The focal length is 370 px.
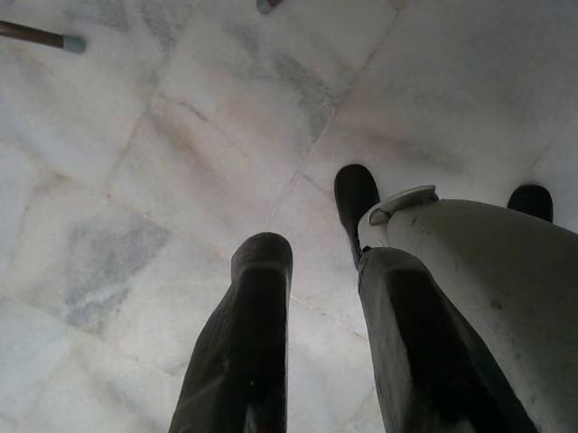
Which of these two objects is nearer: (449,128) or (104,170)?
(449,128)

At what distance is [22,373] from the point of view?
714 mm

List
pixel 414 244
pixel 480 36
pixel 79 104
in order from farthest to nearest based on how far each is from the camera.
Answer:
1. pixel 79 104
2. pixel 480 36
3. pixel 414 244

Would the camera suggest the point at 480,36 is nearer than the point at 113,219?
Yes

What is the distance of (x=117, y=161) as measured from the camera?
2.122ft

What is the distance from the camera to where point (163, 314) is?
677 millimetres

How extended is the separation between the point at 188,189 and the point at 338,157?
26.6 centimetres

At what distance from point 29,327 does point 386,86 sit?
79.2 centimetres

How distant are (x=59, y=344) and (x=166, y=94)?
518mm

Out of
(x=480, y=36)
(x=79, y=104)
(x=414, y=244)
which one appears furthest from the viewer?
(x=79, y=104)

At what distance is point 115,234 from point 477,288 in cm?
66.2

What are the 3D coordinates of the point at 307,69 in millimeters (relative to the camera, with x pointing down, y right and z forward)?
(-239, 25, 600)

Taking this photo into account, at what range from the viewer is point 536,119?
58.4cm

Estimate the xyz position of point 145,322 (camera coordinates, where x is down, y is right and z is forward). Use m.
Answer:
(0.200, -0.274, 0.682)

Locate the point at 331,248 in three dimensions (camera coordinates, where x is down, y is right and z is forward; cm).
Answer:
(5.7, 6.8, 63.7)

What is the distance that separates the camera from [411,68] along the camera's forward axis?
0.59 m

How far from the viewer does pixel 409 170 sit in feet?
2.00

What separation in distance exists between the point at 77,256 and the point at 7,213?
0.498ft

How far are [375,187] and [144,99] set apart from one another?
1.381 feet

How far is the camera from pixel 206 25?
1.980 feet

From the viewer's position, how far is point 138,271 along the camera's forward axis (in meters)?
0.67

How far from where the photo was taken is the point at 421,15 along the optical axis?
0.58m

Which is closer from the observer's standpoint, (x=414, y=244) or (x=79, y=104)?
(x=414, y=244)
